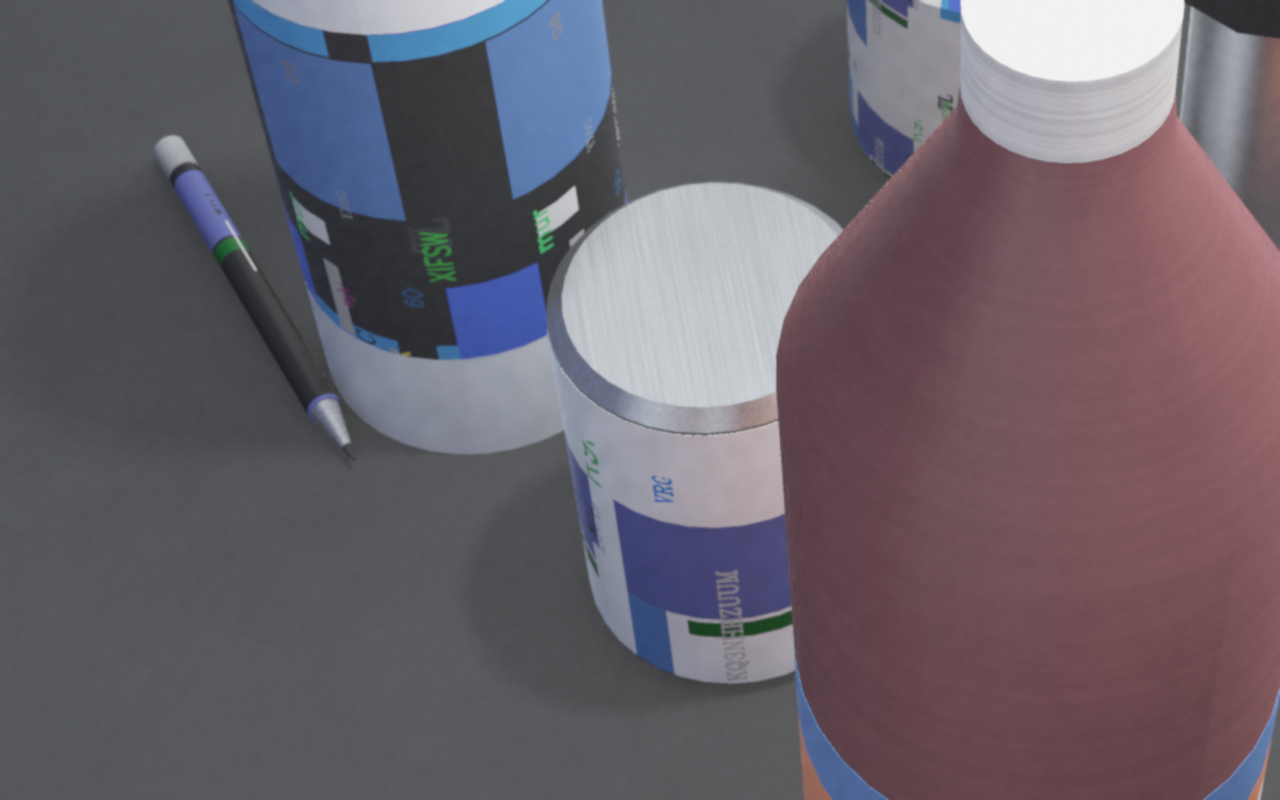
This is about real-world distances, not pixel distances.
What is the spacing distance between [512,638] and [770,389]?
13.1 centimetres

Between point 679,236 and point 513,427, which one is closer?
point 679,236

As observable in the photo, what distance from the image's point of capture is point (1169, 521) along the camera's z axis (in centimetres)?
40.2

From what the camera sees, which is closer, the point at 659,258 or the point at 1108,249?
the point at 1108,249

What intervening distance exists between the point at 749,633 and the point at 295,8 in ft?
0.60

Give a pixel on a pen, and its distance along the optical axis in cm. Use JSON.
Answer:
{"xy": [253, 290], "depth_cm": 75.6}

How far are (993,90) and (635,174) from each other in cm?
41.7

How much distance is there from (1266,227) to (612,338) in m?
0.15

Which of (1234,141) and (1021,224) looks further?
(1234,141)

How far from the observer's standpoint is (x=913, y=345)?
1.314 ft

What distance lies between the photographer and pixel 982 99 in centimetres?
37.4

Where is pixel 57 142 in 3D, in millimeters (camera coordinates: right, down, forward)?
(-174, -77, 812)

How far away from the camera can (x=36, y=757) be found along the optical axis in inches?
26.67

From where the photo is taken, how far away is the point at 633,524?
62.6cm

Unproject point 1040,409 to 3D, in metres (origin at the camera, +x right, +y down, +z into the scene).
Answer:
(0.058, 0.001, 0.394)

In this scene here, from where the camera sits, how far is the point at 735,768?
65.9 centimetres

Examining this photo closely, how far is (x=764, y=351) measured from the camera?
597 millimetres

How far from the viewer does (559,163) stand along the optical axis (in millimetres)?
657
